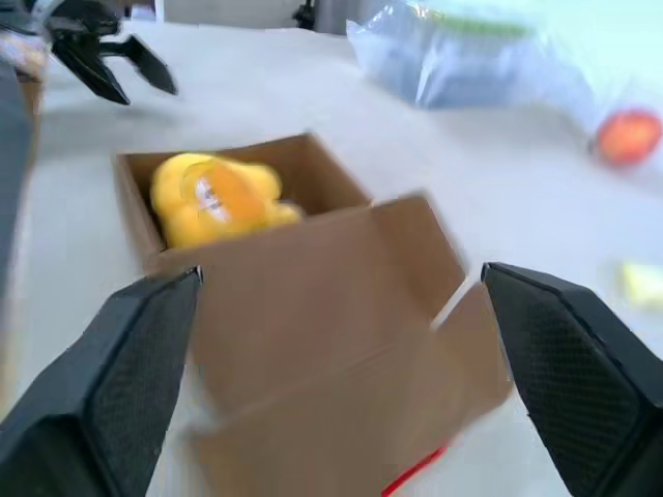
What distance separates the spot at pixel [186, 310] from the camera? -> 3.7in
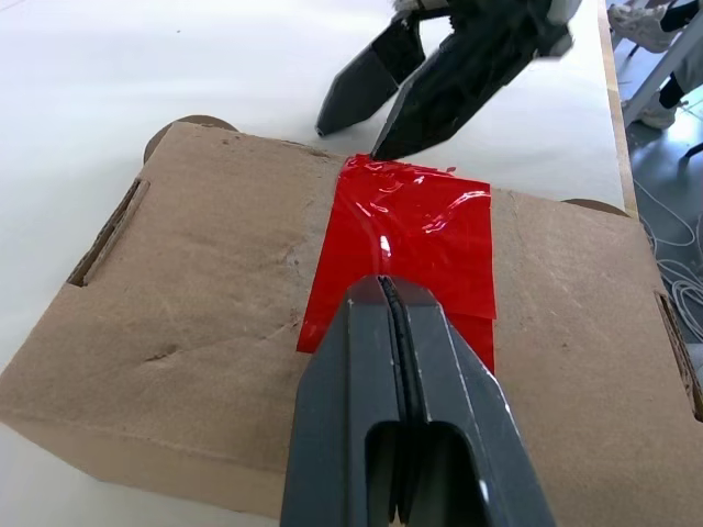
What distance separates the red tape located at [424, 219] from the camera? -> 4.7in
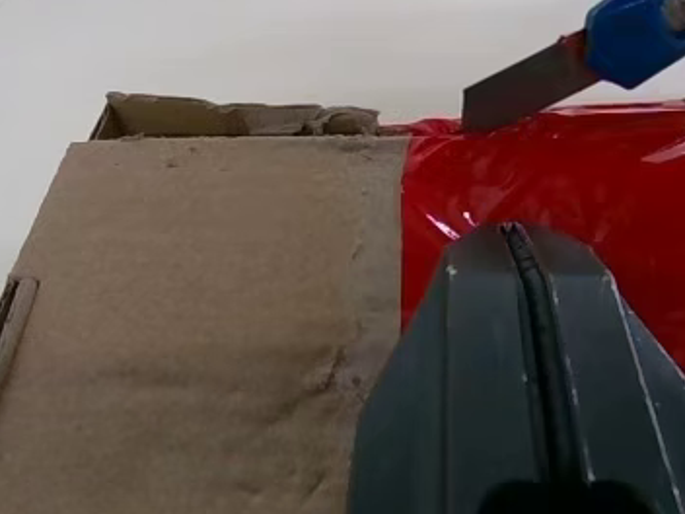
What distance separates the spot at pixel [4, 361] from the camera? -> 4.1in
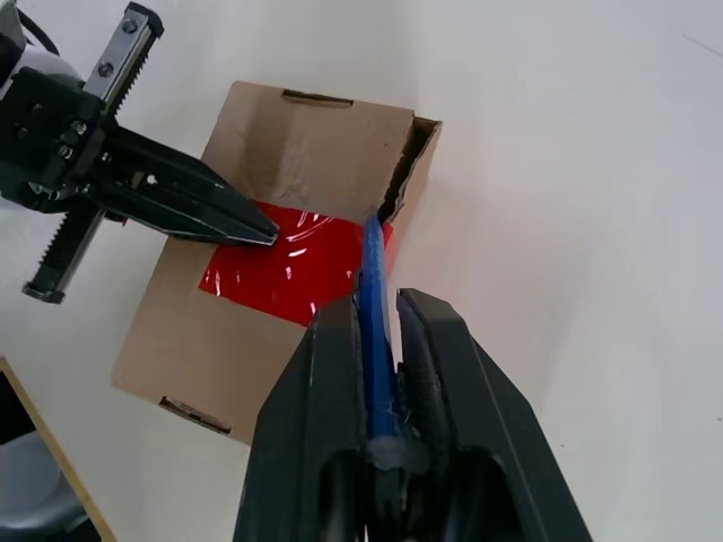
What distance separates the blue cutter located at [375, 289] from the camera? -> 3.8in
